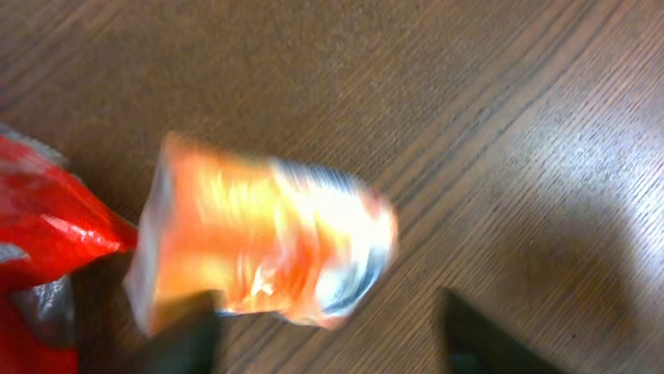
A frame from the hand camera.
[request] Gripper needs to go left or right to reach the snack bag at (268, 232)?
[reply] Left
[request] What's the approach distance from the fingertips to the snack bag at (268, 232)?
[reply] 3cm
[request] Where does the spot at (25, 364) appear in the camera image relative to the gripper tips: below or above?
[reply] Below
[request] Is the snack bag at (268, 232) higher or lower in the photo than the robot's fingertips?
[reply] Higher
